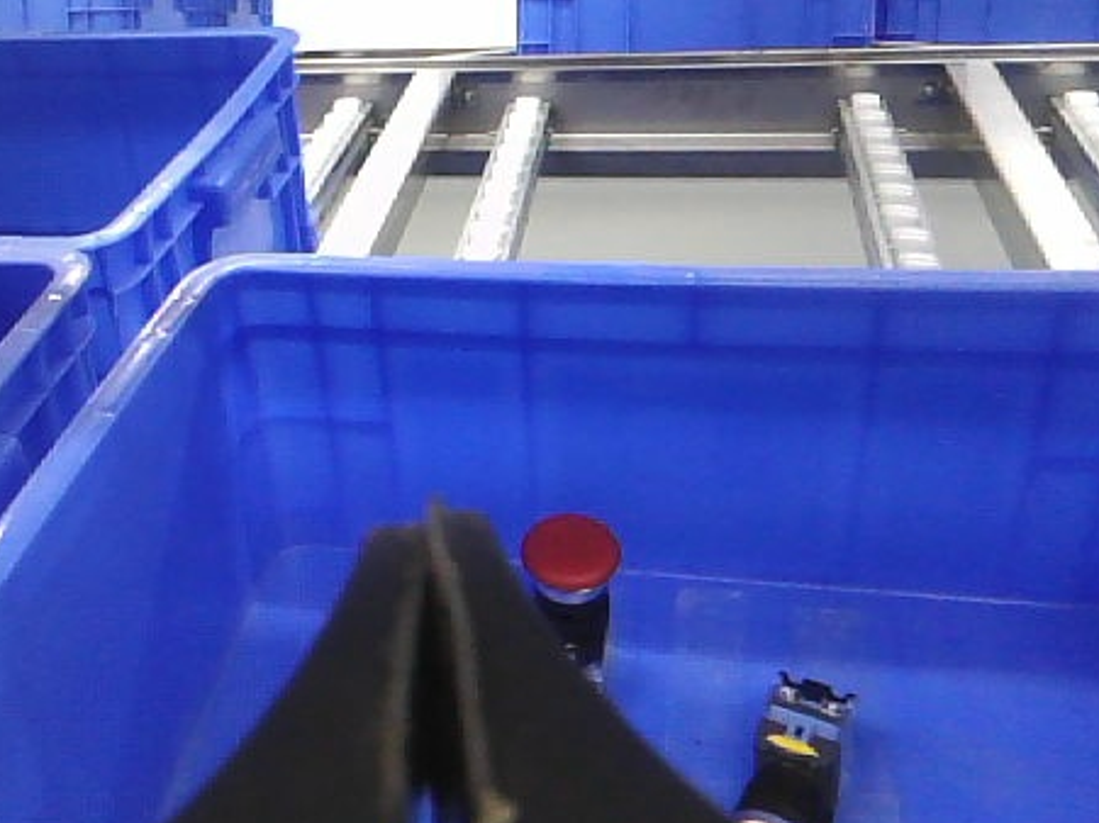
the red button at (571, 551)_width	3.8 centimetres.
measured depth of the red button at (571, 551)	47.1 centimetres.
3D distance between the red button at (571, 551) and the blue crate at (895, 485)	14.6 centimetres.
